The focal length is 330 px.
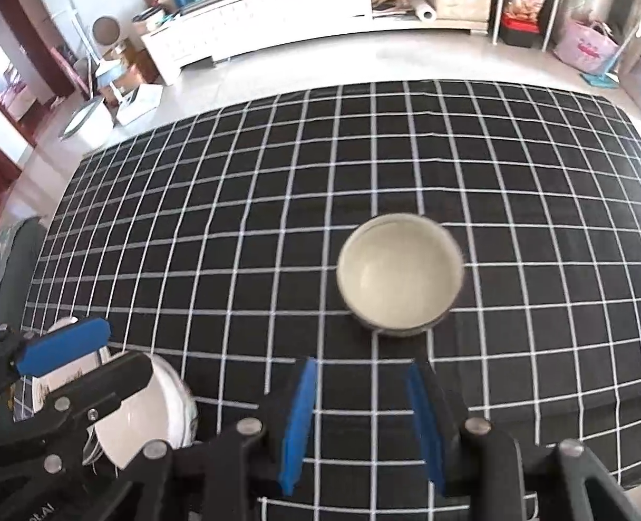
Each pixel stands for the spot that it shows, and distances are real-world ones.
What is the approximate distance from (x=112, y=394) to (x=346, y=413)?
20.7 cm

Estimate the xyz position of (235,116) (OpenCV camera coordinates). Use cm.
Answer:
(-14.3, -23.4, 47.8)

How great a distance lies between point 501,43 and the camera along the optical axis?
116.7 centimetres

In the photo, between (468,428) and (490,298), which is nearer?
(468,428)

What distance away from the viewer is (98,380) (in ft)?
0.338

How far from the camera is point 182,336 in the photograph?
32.9 centimetres

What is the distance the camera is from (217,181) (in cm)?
41.9

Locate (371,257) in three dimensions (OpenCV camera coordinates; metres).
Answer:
(0.043, -0.003, 0.269)

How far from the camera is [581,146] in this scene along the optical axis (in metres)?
0.328

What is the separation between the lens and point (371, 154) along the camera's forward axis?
0.381 meters

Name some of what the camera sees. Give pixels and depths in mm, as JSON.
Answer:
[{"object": "long white cabinet", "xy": [266, 23], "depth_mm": 1254}, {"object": "table", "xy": [572, 239], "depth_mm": 278}]

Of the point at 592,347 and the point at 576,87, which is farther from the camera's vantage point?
the point at 576,87

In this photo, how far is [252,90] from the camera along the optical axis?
1265 millimetres

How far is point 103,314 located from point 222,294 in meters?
0.203

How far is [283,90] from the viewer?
1215 mm

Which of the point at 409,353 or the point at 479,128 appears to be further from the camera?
the point at 479,128

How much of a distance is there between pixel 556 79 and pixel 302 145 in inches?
55.81

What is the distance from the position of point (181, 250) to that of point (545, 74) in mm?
1610
